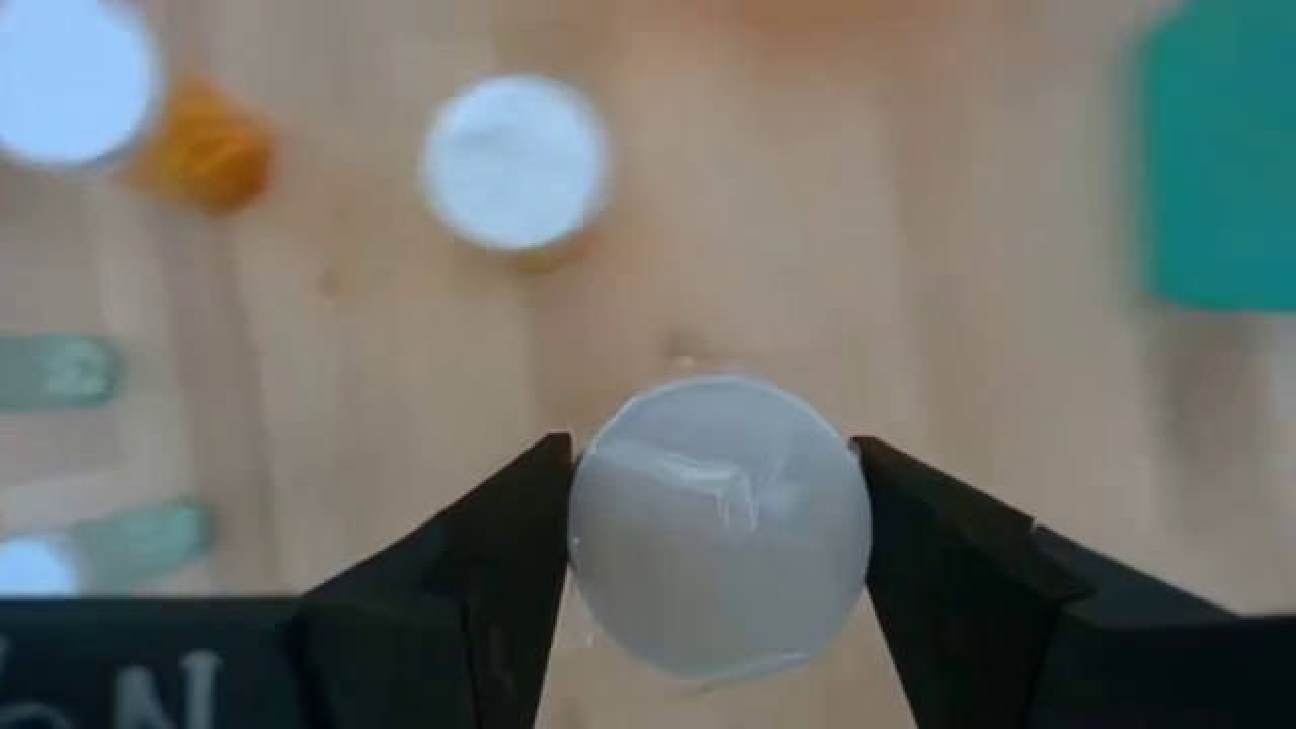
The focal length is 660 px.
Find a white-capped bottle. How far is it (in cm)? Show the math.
Pixel: (719, 525)
Endpoints: (719, 375), (719, 681)
Apparent size = 681 - 375 = 306 px
True size ≈ 4.3 cm
Depth = focal length * true size / apparent size = 660 * 4.3 / 306 = 9.3 cm
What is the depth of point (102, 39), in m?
0.155
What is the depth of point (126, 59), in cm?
15.6
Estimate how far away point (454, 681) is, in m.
0.059
